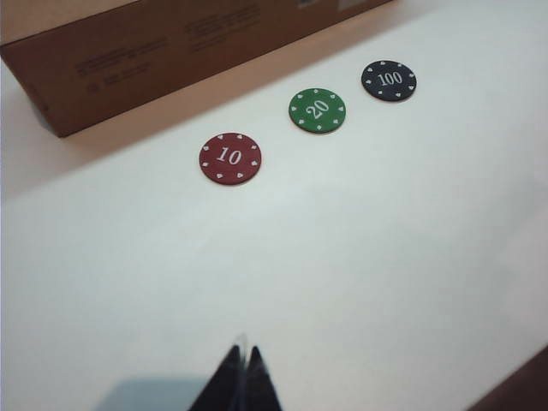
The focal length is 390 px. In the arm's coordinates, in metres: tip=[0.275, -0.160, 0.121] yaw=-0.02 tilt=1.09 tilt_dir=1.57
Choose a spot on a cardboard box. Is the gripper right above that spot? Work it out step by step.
Cardboard box: at (128, 60)
Where the gripper would land: (265, 408)
Error right in the picture: about -0.086 m
Error up in the picture: about 0.177 m
Picture right, in the arm's axes = (cos(yaw), sin(yaw)) = (cos(-0.02), sin(-0.02)) = (1.000, -0.020)
Picture up, in the arm's axes = (-sin(yaw), cos(yaw)) = (0.020, 1.000)
Move = error right * picture right + error up * picture up = -0.086 * (1.000, -0.020) + 0.177 * (0.020, 1.000) = (-0.082, 0.179) m
New position = tip + move = (0.275, -0.160) + (-0.082, 0.179) = (0.193, 0.019) m
Distance to move = sqrt((-0.082)^2 + 0.179^2) = 0.197 m
Lined up (within 0.02 m)? 0.197 >= 0.02, so no
